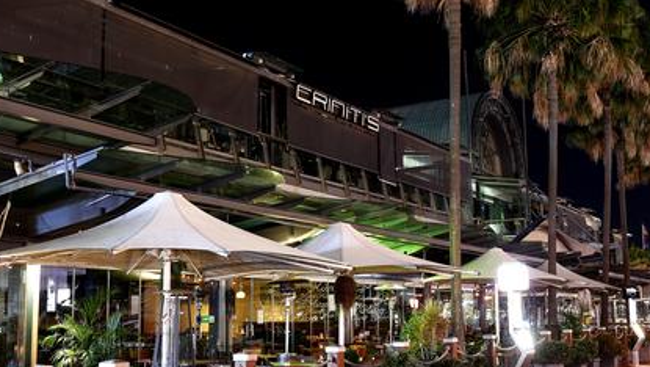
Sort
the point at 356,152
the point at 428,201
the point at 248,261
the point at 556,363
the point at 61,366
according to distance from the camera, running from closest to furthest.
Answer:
the point at 248,261, the point at 61,366, the point at 556,363, the point at 356,152, the point at 428,201

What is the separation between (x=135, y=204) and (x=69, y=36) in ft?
11.9

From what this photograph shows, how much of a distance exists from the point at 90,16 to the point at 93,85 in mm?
3473

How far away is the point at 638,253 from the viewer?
74195mm

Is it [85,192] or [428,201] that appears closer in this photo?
[85,192]

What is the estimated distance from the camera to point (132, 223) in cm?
1009

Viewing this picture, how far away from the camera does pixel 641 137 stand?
36.8m

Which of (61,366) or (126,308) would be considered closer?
(61,366)

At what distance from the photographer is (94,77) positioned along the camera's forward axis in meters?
13.4

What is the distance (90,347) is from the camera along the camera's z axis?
44.0 ft

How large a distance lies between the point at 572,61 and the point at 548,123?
6.54 feet

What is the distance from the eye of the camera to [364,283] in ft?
77.1

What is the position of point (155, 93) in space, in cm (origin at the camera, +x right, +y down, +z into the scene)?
(-284, -151, 1466)

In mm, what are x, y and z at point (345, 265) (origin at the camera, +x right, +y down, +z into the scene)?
(275, 1119, 11998)

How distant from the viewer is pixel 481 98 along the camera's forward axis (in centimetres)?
4427

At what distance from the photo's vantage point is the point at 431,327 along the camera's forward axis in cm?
1701

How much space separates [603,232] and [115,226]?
24799 millimetres

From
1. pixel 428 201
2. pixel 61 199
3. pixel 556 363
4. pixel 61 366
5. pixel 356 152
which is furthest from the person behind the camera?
pixel 428 201

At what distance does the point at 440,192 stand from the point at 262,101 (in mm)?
11132

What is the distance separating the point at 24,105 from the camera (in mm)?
11718

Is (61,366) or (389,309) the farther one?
(389,309)

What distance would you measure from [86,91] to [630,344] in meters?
22.5

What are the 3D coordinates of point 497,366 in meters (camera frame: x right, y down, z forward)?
(3.34, 3.55, 17.27)
